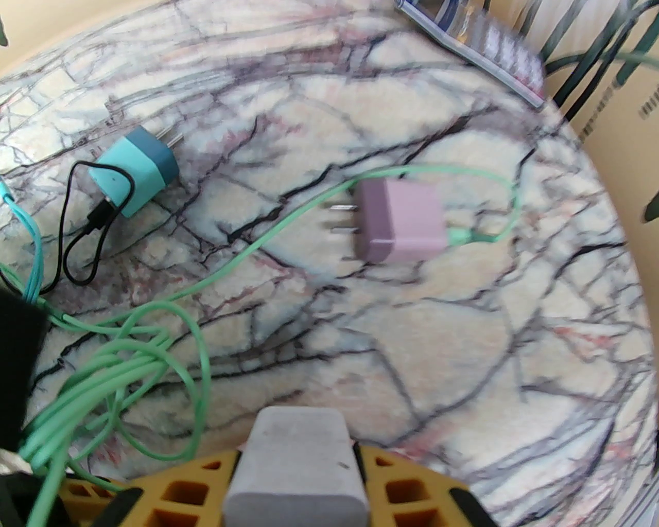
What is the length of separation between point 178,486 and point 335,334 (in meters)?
0.123

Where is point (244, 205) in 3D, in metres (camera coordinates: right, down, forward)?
(-0.031, -0.036, 0.199)

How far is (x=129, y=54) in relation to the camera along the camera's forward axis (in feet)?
0.832

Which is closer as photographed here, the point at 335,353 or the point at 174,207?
the point at 335,353

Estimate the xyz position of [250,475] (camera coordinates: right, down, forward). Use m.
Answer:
(-0.010, 0.046, 0.065)

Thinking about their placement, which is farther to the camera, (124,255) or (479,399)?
(124,255)

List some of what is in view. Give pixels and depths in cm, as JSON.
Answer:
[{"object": "grey plug", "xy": [298, 447], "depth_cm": 8.2}]

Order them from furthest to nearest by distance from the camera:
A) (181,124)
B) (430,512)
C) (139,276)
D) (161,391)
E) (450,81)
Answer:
(450,81), (181,124), (139,276), (161,391), (430,512)

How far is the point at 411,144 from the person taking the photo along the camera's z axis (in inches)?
8.56

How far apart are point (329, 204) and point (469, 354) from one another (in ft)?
0.393

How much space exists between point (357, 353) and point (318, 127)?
0.482ft

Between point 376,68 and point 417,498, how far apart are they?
0.286m

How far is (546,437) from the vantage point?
154 millimetres

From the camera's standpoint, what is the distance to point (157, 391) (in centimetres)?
16.4

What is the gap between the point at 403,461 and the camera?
72 mm

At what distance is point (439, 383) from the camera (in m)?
0.168

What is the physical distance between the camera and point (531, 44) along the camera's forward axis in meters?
0.287

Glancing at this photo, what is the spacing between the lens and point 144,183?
7.13 inches
